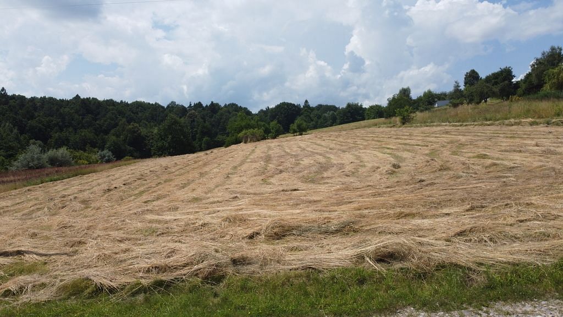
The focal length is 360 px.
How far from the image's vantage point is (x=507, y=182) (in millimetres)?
8102

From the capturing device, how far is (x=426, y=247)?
4.92 meters

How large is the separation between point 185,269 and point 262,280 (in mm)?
1178

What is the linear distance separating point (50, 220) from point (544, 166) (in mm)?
12687

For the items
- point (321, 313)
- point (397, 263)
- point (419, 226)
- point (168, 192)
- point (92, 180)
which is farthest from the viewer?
point (92, 180)

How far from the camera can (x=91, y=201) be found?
1099 cm

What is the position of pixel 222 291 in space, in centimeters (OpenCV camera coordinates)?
(-75, 171, 458)

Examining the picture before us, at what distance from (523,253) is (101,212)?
920 cm

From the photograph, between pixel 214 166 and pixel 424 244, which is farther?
pixel 214 166

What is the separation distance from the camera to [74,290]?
16.1ft

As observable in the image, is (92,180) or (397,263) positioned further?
(92,180)

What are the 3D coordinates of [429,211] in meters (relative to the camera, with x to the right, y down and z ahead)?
(2.75, 0.98, 6.62)

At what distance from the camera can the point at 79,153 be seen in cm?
4650

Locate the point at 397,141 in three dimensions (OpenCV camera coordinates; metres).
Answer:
(6.63, -0.99, 20.27)

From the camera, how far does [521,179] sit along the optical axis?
8.36 meters

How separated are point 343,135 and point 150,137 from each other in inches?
2258

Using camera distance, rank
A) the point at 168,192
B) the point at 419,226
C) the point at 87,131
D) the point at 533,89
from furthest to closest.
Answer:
the point at 87,131
the point at 533,89
the point at 168,192
the point at 419,226

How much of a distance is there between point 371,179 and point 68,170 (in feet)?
67.8

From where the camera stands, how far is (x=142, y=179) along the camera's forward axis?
49.8 feet

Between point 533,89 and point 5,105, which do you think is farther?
point 5,105

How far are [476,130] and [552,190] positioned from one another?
14.2m

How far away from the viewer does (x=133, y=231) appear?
283 inches

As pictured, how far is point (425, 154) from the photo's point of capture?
13.9m
